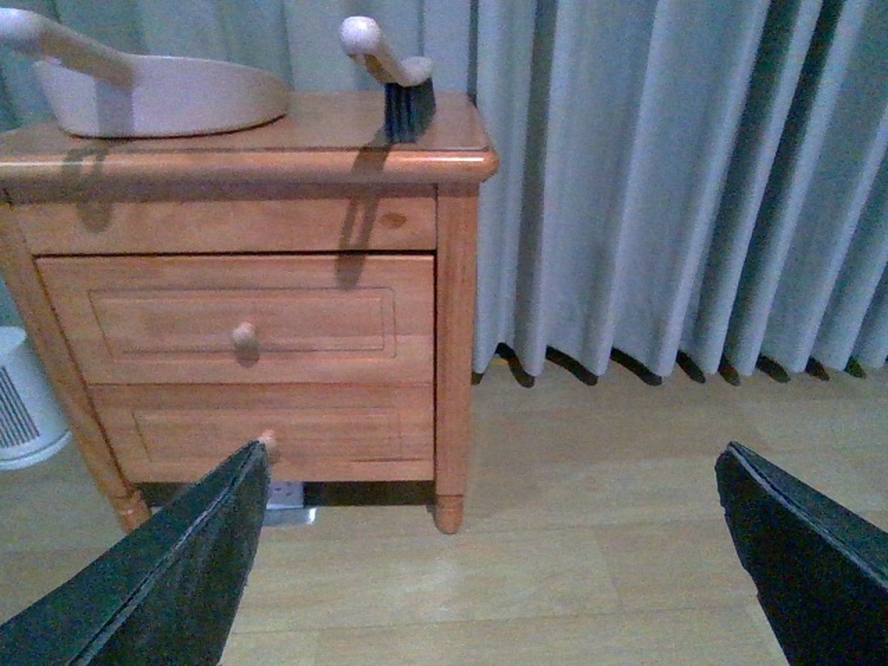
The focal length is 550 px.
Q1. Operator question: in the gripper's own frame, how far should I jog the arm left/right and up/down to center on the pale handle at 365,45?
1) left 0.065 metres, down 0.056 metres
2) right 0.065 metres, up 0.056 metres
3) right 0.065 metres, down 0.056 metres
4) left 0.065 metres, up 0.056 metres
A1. 4) left 0.065 metres, up 0.056 metres

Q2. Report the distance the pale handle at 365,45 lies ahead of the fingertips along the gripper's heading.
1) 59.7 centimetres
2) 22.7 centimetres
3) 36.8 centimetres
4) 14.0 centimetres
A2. 3) 36.8 centimetres

